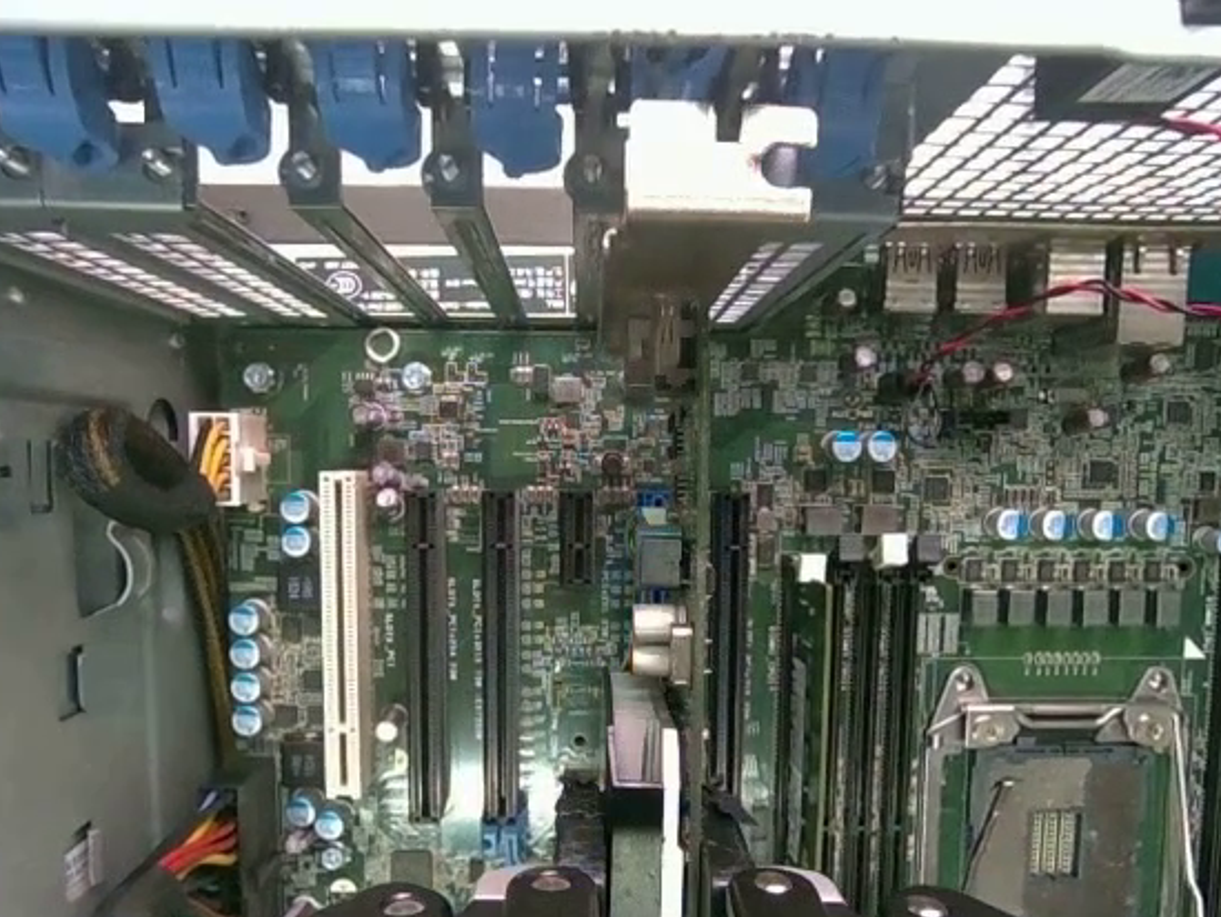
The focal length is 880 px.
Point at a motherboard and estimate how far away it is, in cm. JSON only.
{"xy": [913, 598], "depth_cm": 23.5}
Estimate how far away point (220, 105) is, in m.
0.11
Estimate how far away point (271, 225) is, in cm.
14.2
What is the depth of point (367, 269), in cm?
16.9
